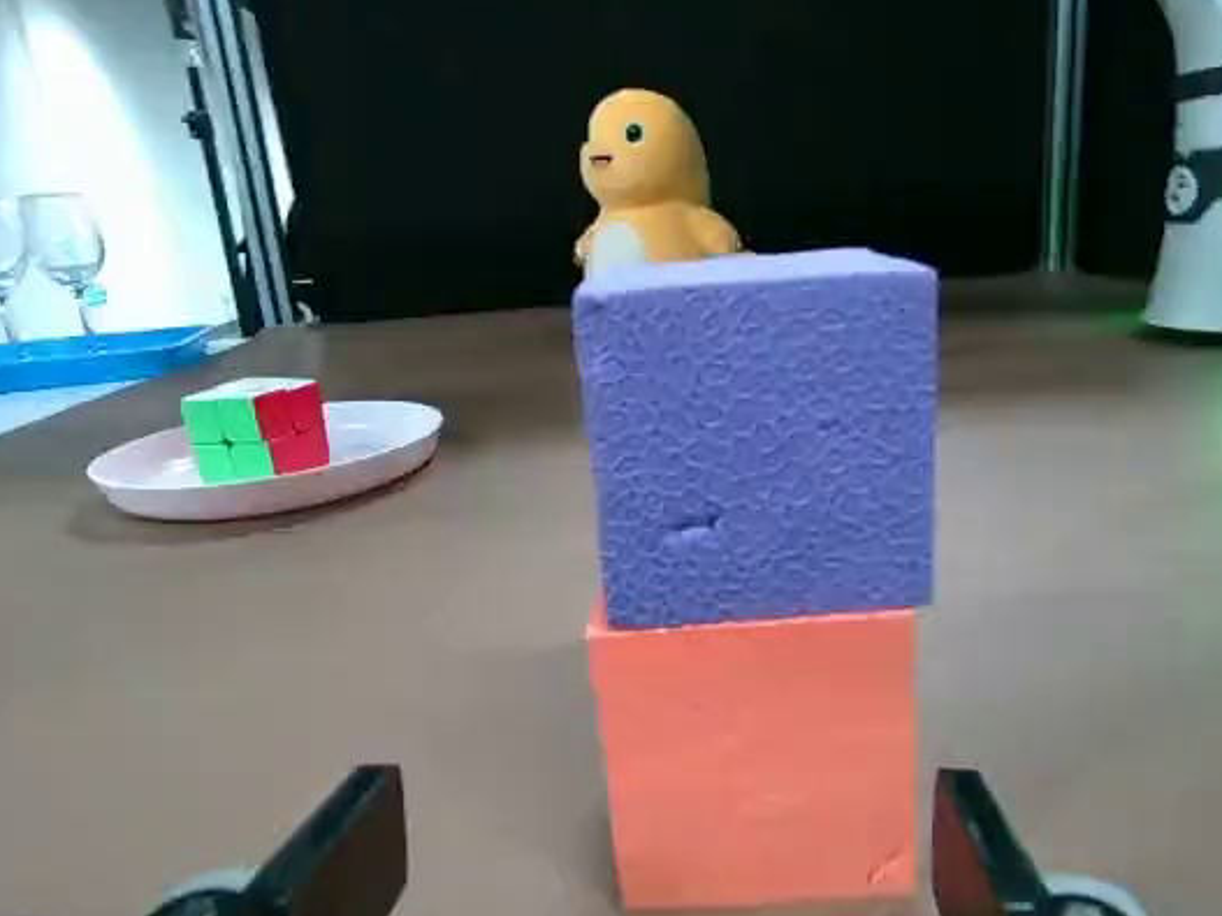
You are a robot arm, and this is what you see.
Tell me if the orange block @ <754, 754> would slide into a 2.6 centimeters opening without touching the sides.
No.
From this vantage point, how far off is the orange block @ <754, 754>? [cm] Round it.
The camera is 17 centimeters from the orange block @ <754, 754>.
